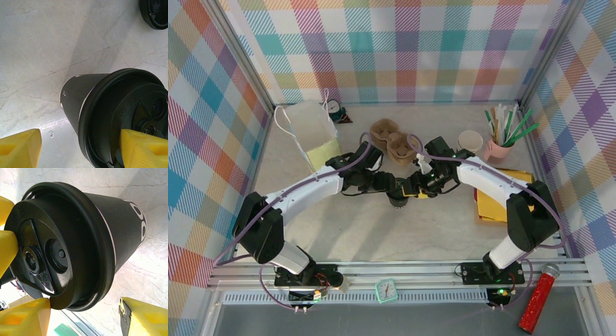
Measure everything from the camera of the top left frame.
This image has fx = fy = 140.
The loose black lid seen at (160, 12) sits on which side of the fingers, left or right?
right
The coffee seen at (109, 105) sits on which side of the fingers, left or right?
right
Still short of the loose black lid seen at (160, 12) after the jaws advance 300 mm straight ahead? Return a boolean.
false
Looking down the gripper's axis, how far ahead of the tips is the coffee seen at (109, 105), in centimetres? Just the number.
1.0
